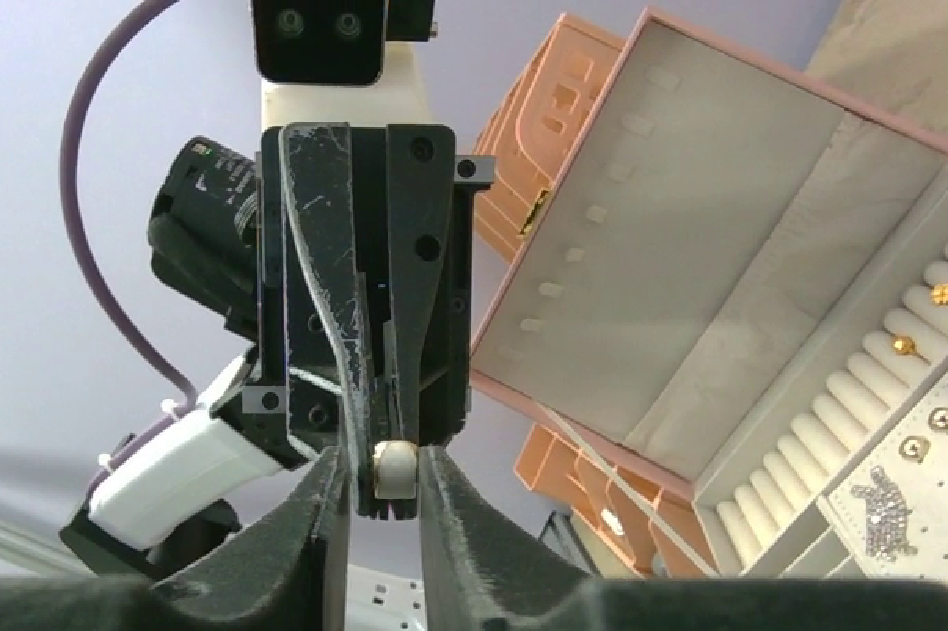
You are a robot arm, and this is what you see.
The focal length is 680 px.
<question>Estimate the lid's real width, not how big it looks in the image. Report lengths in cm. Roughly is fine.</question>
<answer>16 cm</answer>
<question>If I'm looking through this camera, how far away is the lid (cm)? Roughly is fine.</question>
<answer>36 cm</answer>
